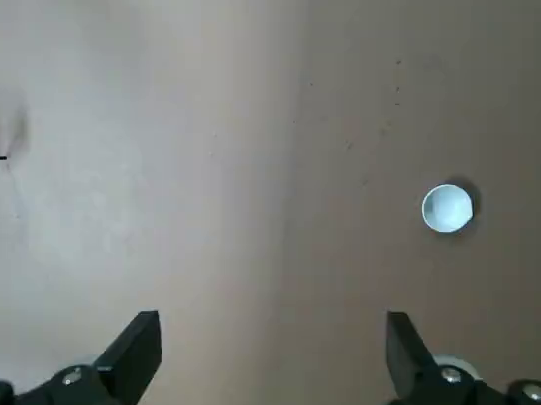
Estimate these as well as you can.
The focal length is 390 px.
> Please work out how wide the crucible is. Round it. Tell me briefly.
The crucible is approximately 0.07 metres in width.
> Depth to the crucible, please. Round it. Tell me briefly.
From the lens, the crucible is about 0.53 metres away.
